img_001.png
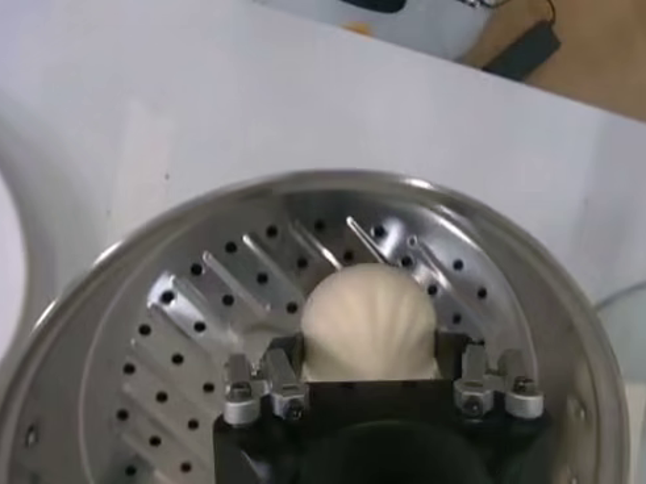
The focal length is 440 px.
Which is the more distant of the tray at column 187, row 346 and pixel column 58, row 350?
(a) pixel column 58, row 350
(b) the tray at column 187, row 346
b
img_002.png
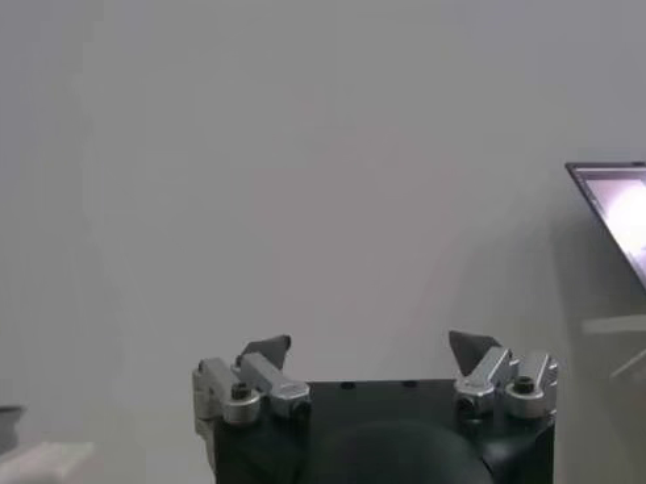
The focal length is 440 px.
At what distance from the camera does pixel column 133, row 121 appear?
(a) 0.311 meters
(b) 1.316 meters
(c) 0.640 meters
c
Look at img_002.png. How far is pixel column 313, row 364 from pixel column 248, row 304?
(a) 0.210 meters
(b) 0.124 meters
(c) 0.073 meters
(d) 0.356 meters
b
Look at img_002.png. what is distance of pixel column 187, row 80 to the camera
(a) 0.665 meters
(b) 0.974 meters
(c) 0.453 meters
a
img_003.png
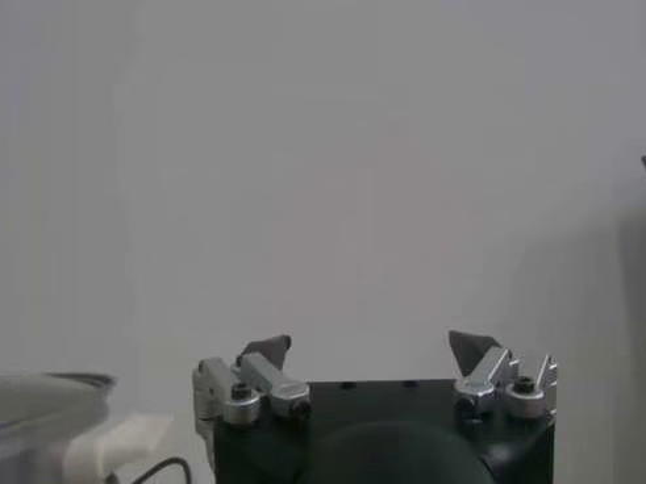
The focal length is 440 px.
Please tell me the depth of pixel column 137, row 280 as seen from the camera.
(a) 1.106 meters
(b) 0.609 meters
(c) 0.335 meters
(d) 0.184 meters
b
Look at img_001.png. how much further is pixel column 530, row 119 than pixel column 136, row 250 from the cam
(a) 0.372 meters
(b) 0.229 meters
b
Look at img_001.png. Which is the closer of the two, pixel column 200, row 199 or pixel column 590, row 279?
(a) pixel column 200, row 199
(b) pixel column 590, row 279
a
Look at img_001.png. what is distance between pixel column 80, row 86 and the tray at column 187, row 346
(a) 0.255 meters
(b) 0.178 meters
a
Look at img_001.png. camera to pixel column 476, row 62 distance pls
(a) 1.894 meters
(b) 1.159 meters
b
